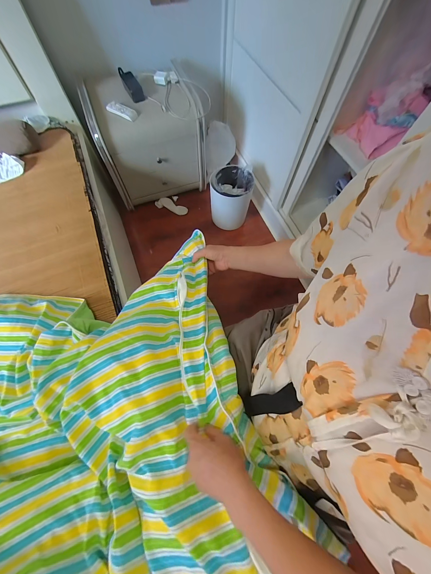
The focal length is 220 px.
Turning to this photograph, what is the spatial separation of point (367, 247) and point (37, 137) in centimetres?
125.5

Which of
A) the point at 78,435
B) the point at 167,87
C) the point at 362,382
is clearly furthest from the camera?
the point at 167,87

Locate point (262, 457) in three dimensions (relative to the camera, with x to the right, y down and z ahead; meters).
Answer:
(0.082, 0.298, 0.385)

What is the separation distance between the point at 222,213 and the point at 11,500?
115.6 cm

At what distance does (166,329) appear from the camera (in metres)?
0.509

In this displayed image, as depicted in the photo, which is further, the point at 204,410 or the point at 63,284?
the point at 63,284

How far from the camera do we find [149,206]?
1299 millimetres

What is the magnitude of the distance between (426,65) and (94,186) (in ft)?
3.891

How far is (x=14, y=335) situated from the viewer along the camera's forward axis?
560mm

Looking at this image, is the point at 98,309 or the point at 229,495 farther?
the point at 98,309

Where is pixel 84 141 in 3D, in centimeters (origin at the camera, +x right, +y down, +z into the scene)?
(-63.7, -71.3, 107.9)

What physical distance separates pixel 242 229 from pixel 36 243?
1.031m

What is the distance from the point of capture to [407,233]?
188mm

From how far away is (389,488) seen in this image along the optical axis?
0.195 metres

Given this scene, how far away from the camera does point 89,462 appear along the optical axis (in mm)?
447

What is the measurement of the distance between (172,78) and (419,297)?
4.410 feet

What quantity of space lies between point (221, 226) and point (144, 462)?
110.2cm

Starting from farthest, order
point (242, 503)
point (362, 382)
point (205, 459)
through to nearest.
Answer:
point (205, 459) > point (242, 503) > point (362, 382)

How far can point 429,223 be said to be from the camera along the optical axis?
17.6cm

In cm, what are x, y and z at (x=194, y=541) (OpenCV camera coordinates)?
(-3.2, 39.1, 33.9)

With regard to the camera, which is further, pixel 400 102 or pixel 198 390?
pixel 400 102

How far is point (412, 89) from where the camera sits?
2.142 ft

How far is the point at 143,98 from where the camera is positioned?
99.2 centimetres
